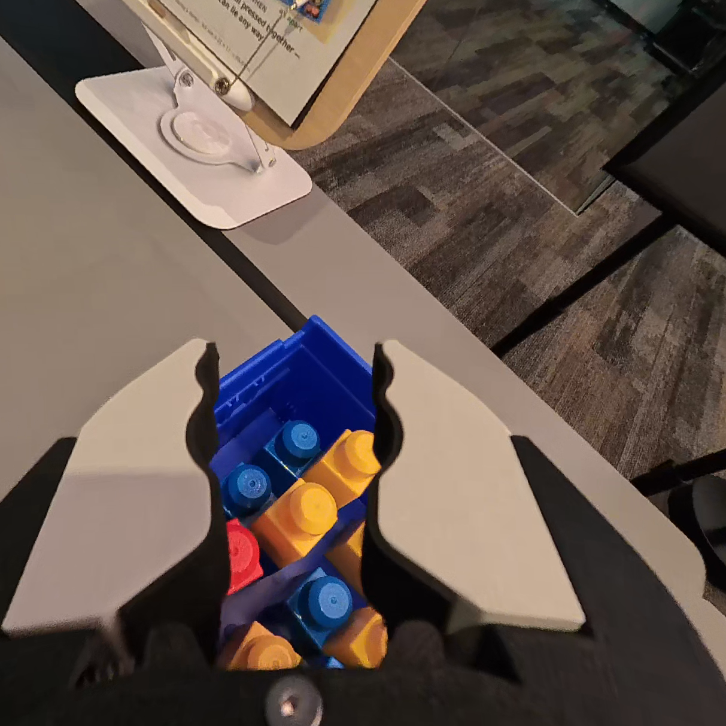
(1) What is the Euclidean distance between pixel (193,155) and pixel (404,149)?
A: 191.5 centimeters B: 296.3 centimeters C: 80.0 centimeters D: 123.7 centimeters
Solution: A
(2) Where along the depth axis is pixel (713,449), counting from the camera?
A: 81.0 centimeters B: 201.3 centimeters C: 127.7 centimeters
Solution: B
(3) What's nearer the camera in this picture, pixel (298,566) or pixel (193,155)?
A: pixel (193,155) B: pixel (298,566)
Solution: B
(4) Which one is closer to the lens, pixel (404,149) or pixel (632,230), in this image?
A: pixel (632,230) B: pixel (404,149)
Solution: B
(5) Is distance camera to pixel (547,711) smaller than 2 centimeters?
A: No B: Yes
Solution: A
